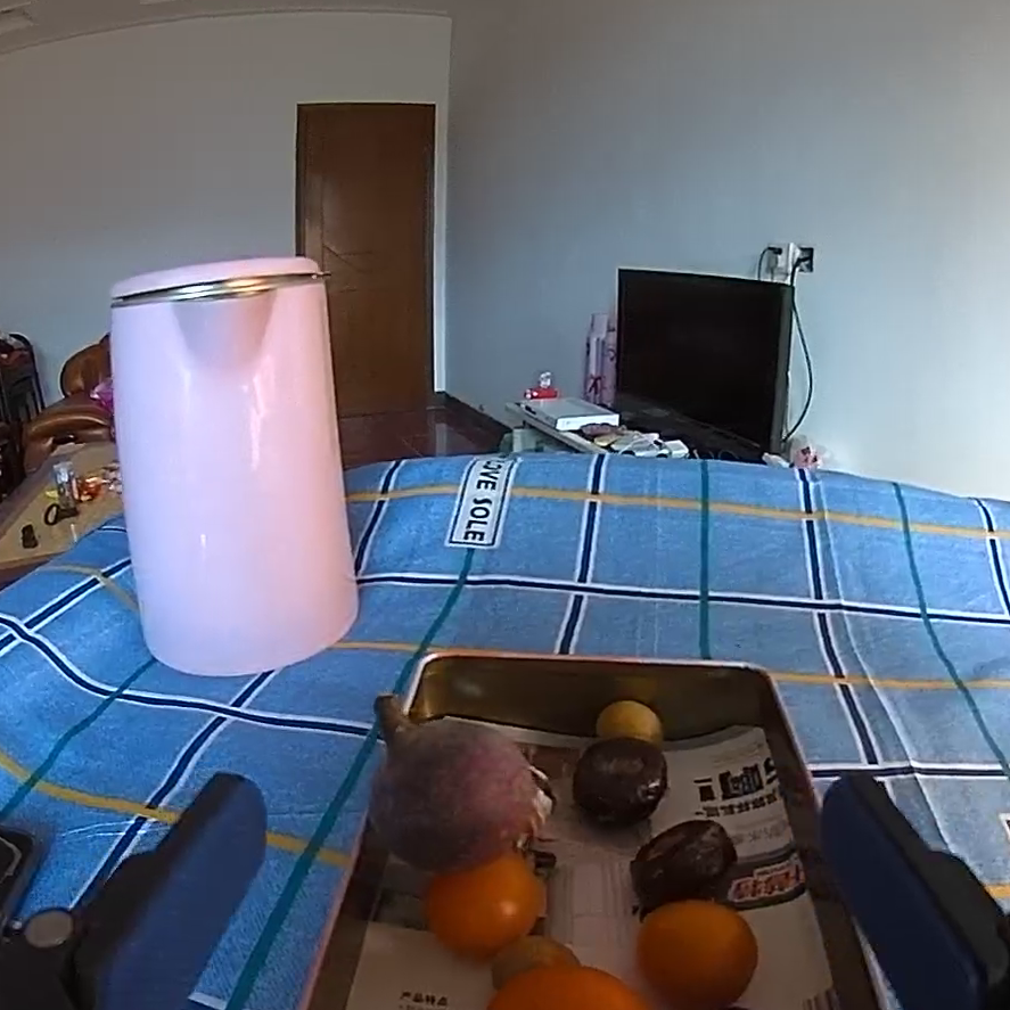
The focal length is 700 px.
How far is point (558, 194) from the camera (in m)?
2.699
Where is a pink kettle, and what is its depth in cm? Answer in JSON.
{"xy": [220, 352], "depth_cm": 28.8}
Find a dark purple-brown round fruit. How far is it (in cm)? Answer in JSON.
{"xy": [454, 794], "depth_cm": 18.4}
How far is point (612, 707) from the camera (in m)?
0.296
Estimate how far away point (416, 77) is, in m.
3.508
